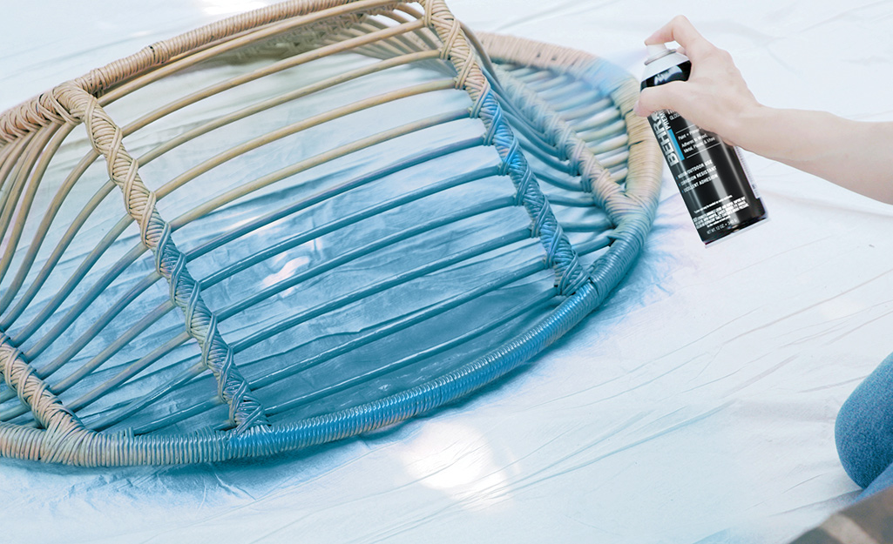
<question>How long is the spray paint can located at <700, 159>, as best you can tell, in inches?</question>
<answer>about 7.8 inches</answer>
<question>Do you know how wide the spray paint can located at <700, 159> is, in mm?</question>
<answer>about 62 millimetres</answer>
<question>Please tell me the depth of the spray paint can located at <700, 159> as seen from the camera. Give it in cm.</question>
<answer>about 110.3 centimetres</answer>
